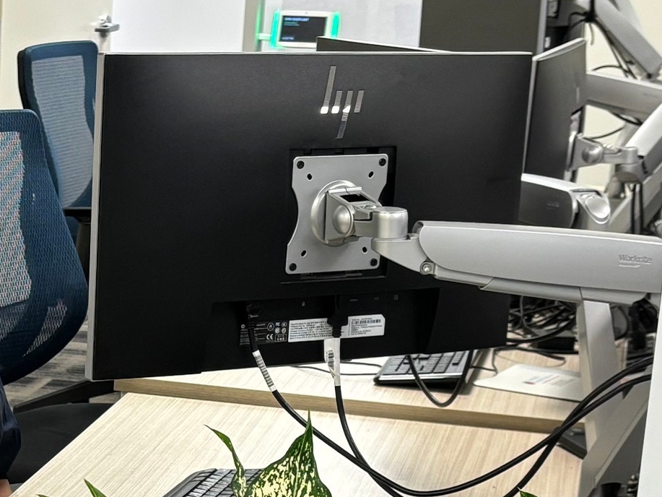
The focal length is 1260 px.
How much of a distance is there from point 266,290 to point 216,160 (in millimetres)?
158

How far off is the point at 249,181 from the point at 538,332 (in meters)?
1.33

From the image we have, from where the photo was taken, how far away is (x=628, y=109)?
9.96 feet

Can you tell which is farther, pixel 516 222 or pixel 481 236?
pixel 516 222

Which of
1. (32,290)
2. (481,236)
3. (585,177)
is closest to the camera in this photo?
(481,236)

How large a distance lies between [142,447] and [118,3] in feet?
14.6

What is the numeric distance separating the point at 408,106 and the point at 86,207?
225 cm

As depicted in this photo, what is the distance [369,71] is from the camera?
1386mm

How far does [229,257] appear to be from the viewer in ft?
4.41

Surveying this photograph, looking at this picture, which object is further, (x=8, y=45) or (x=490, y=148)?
(x=8, y=45)

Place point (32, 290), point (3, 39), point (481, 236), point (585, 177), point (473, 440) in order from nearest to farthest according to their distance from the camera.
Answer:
1. point (481, 236)
2. point (473, 440)
3. point (32, 290)
4. point (3, 39)
5. point (585, 177)

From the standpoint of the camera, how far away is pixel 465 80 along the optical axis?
4.80 feet

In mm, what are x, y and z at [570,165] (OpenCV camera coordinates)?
(503, -174, 2708)

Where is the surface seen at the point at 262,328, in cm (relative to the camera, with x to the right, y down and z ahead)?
(-8, 9, 140)

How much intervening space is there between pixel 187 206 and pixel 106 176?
9 cm

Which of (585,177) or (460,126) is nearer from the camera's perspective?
(460,126)

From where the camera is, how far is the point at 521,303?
8.54ft

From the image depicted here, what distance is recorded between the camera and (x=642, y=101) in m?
3.00

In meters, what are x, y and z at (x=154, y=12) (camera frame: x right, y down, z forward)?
(-0.89, -1.19, 6.40)

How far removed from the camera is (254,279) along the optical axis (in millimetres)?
1362

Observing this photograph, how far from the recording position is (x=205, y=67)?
1288 mm

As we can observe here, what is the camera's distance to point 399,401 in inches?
78.8

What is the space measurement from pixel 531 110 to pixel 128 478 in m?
0.96
